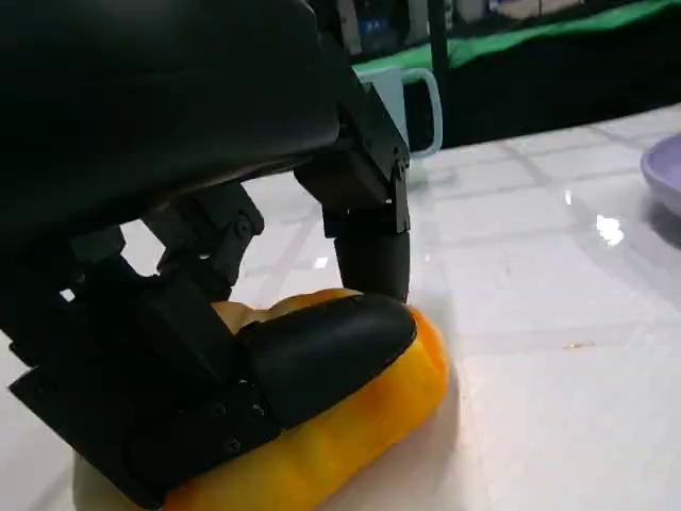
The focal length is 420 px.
If I'm looking through this camera, how far away is the spot at pixel [522, 485]?
(A) 12.5 cm (B) 6.6 cm (C) 23.8 cm (D) 45.0 cm
Answer:
A
If I'm looking through this camera, how far away is the spot at pixel [615, 38]?
(A) 7.0 cm (B) 29.9 cm (C) 14.4 cm (D) 61.8 cm
Answer:
D
If I'm looking through this camera, how far away is the spot at pixel [610, 421]?
(A) 26.3 cm (B) 13.8 cm
Answer:
B
If I'm looking through this camera, how far away is the spot at pixel [443, 456]?
(A) 8.4 cm (B) 14.1 cm
Answer:
B
If I'm looking through this camera, how far away is the spot at pixel [532, 430]?
(A) 24.9 cm (B) 14.2 cm
Answer:
B
If I'm looking through this camera, how far away is the spot at pixel [618, 434]?
(A) 44.0 cm (B) 29.5 cm (C) 19.8 cm (D) 13.3 cm
Answer:
D
Depth of the spot at pixel [541, 92] from the viewer?
(A) 67.3 cm (B) 30.9 cm
Answer:
A
